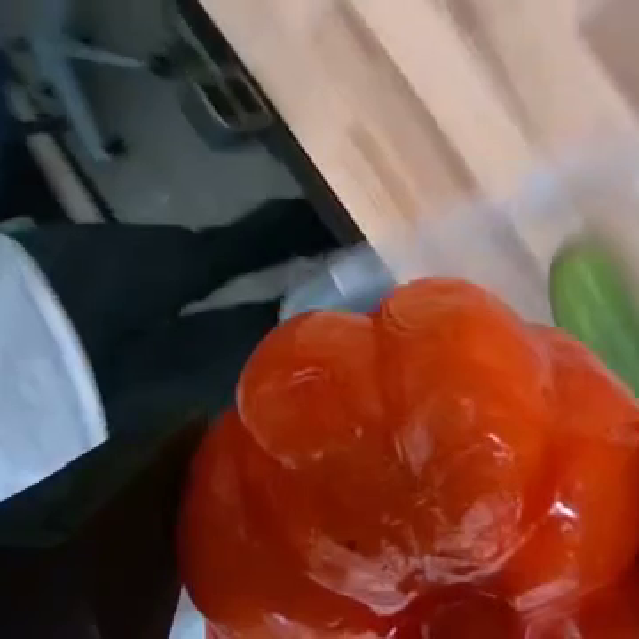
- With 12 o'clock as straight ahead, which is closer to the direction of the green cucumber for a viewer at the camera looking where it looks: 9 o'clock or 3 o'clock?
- 3 o'clock
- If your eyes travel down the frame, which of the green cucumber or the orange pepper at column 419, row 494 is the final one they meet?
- the orange pepper
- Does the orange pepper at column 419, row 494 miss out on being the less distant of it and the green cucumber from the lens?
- no
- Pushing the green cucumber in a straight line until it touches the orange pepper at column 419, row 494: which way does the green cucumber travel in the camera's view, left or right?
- left
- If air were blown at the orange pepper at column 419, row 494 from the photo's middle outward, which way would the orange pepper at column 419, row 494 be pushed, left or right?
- right
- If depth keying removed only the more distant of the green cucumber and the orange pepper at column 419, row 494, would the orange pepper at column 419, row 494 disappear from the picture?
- no
